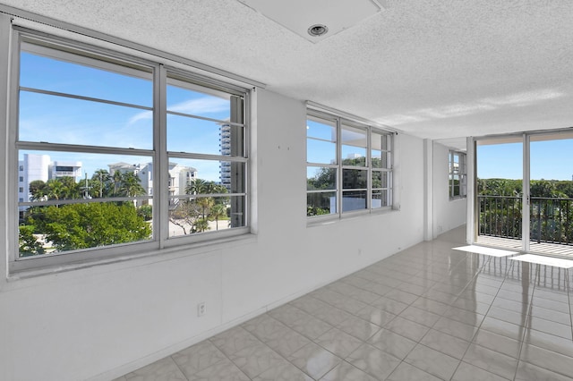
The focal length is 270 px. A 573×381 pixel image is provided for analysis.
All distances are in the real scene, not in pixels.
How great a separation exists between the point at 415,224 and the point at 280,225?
4.22m

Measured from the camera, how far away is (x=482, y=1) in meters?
1.52

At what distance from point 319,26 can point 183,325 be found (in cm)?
261

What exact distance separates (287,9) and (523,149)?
240 inches

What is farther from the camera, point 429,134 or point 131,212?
point 429,134

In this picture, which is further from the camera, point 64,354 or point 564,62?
point 564,62

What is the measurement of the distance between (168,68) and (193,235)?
155cm

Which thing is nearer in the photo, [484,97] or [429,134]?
[484,97]

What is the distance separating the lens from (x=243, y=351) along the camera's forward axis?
7.52 feet

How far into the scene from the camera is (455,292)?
11.3ft

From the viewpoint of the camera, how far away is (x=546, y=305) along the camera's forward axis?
3.09m

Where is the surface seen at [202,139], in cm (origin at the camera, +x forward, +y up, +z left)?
(264, 50, 83)

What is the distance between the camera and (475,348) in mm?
2283

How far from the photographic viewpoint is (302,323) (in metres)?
2.72

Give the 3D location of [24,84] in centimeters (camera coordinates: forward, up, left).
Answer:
(179, 72, 177)

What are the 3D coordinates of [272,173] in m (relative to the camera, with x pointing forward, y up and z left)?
(3.09, 0.20, 0.16)

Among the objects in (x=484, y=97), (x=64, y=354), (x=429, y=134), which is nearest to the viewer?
(x=64, y=354)

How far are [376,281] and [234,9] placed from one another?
144 inches

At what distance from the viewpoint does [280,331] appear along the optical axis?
102 inches

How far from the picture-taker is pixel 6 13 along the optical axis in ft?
5.35

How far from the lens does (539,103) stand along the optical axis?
11.3 ft

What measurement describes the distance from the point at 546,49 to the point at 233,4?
2.41 metres

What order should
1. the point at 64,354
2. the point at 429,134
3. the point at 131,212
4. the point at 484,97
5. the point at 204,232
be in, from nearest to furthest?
the point at 64,354 < the point at 131,212 < the point at 204,232 < the point at 484,97 < the point at 429,134
